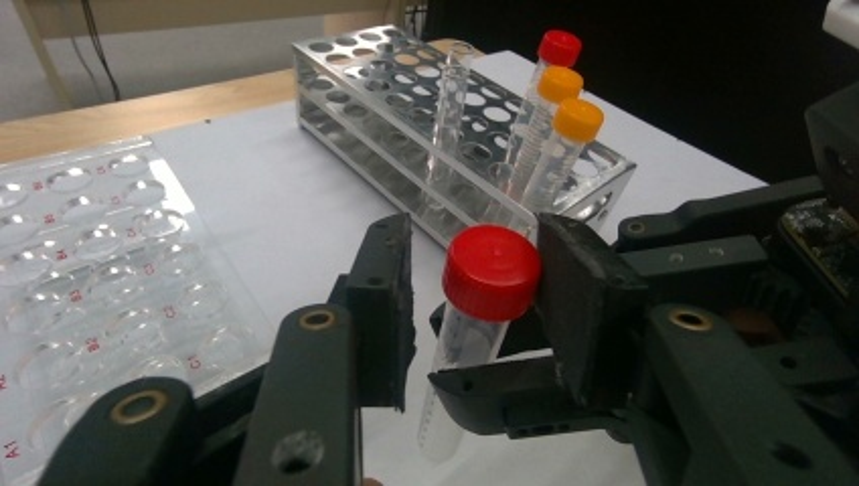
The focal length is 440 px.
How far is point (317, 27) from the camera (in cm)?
236.5
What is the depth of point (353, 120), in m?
0.319
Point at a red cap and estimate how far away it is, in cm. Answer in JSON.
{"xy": [491, 278], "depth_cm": 9.5}
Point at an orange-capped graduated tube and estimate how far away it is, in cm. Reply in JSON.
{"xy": [576, 124], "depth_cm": 19.1}
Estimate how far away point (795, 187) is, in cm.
12.9
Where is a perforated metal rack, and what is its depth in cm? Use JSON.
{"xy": [367, 71], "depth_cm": 31.4}
